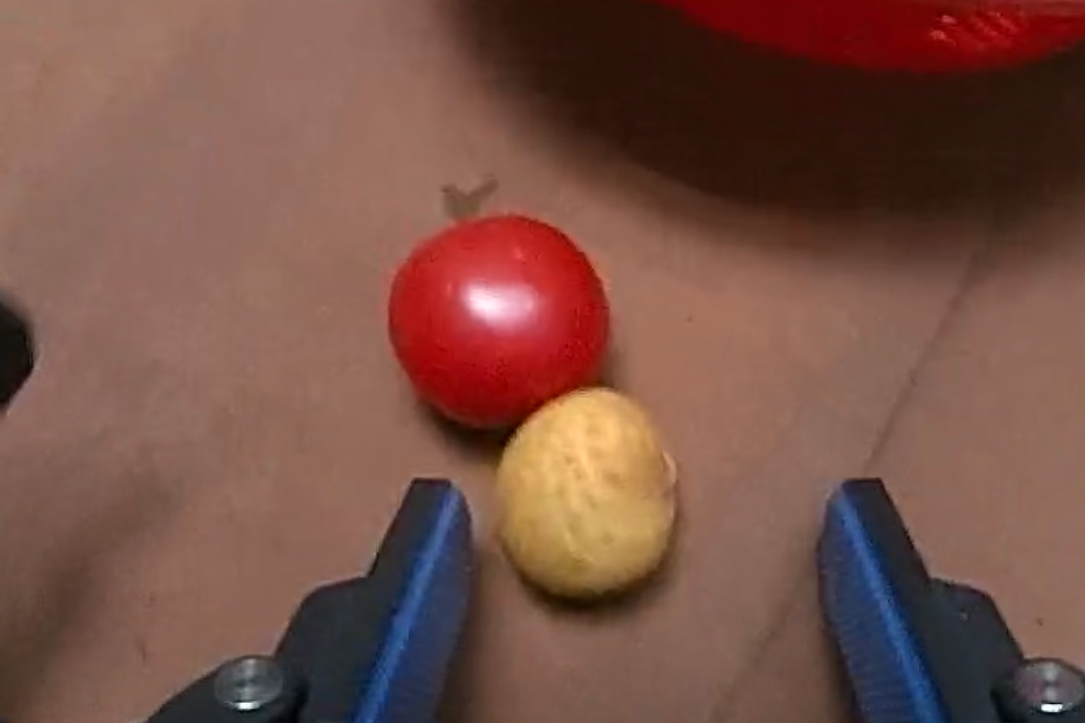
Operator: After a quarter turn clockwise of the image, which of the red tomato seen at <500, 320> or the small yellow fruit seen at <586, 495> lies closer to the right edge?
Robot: the red tomato
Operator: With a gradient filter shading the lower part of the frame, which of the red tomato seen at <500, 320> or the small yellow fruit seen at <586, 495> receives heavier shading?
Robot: the small yellow fruit
